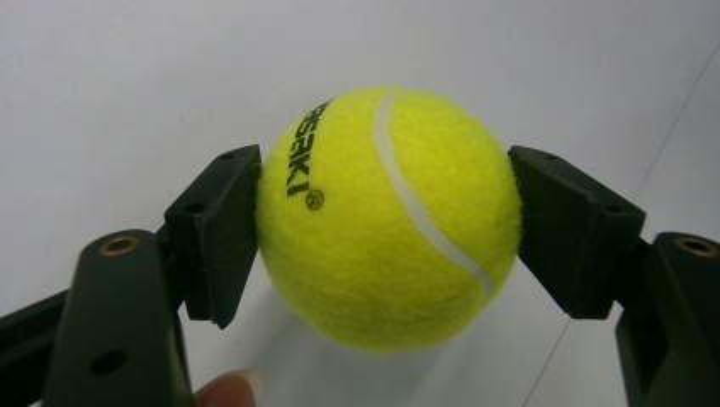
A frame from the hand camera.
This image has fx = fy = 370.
- Is point (x=58, y=216) set back farther from the camera than the yellow tennis ball located at (x=388, y=219)? (Y/N)
- Y
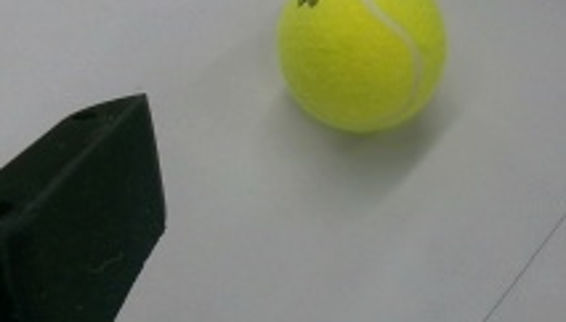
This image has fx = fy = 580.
- Is the ball located at (x=362, y=43) set back farther from the camera than point (x=3, y=54)? (Y/N)
- N
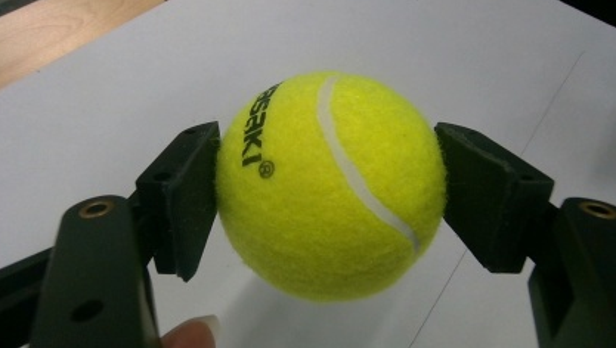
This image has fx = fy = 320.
- Is point (x=390, y=269) set back farther from the camera than point (x=451, y=81)? (Y/N)
- N
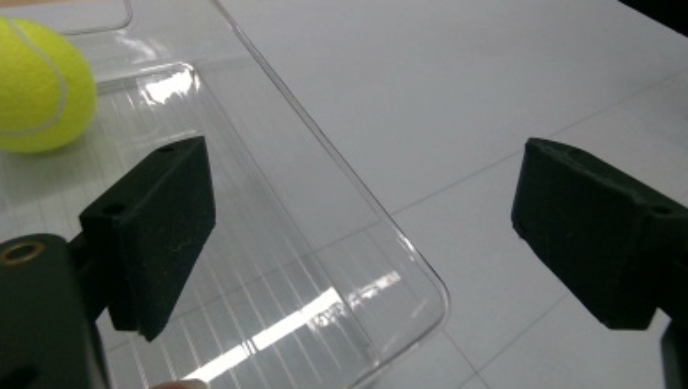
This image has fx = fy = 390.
- Is point (x=6, y=103) set back farther from the camera than point (x=649, y=338)? (Y/N)
- N
